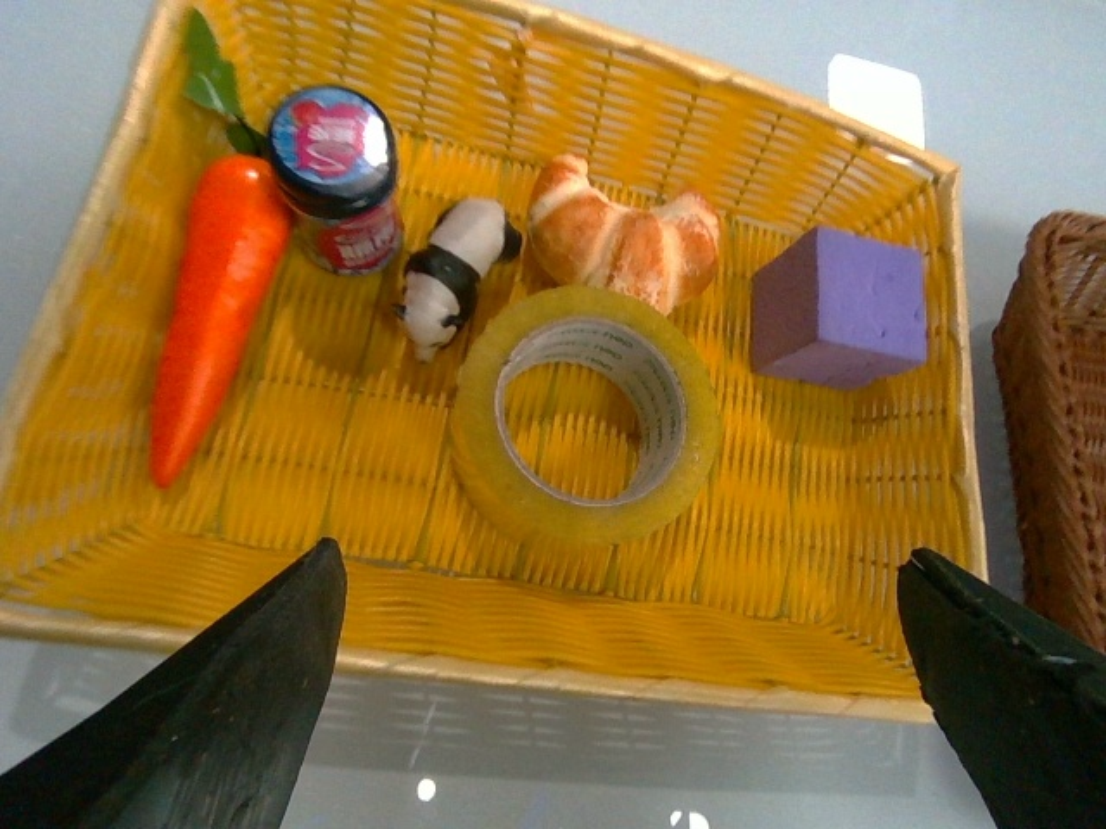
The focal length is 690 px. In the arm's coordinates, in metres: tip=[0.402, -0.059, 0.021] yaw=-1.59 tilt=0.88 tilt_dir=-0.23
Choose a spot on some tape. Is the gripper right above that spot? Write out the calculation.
Tape: pixel (588, 417)
Where the gripper would land: (455, 623)
Offset right in the image ≈ 0.064 m
Offset up in the image ≈ 0.099 m
Image right, in the arm's axes = (cos(yaw), sin(yaw)) = (cos(-1.59), sin(-1.59)) = (-0.019, -1.000)
Image up, in the arm's axes = (-sin(yaw), cos(yaw)) = (1.000, -0.019)
Move = offset right · image right + offset up · image up = 0.064 · (-0.019, -1.000) + 0.099 · (1.000, -0.019) = (0.098, -0.066) m
New position = tip + move = (0.402, -0.059) + (0.098, -0.066) = (0.500, -0.125) m
Length of the move = √(0.098² + (-0.066)²) = 0.118 m
Lined up (within 0.02 m)? 0.118 ≥ 0.02, so no
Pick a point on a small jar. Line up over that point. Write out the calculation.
Small jar: pixel (339, 182)
Where the gripper would land: (455, 623)
Offset right in the image ≈ -0.057 m
Offset up in the image ≈ 0.149 m
Image right, in the arm's axes = (cos(yaw), sin(yaw)) = (cos(-1.59), sin(-1.59)) = (-0.019, -1.000)
Image up, in the arm's axes = (-sin(yaw), cos(yaw)) = (1.000, -0.019)
Move = offset right · image right + offset up · image up = -0.057 · (-0.019, -1.000) + 0.149 · (1.000, -0.019) = (0.150, 0.054) m
New position = tip + move = (0.402, -0.059) + (0.150, 0.054) = (0.552, -0.005) m
Length of the move = √(0.150² + 0.054²) = 0.159 m
Lined up already (within 0.02 m)? 0.159 ≥ 0.02, so no
